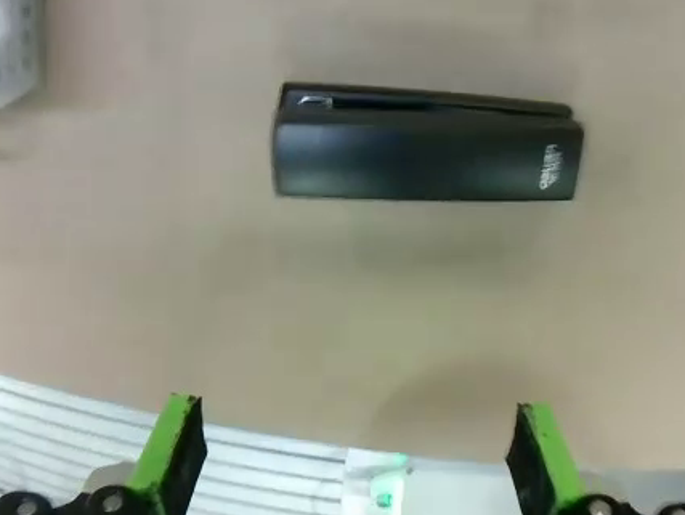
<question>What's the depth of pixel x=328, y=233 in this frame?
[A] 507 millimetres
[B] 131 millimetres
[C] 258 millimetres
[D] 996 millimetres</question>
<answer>C</answer>
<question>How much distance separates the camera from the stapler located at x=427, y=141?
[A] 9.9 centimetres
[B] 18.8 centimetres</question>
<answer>B</answer>
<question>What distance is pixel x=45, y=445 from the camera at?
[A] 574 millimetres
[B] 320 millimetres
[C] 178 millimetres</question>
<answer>A</answer>
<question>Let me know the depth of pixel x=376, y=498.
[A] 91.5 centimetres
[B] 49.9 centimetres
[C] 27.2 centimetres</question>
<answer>B</answer>
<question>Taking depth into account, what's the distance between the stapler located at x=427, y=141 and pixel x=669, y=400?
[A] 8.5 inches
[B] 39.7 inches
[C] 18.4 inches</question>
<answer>A</answer>
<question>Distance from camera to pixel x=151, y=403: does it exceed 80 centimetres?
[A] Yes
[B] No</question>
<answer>B</answer>
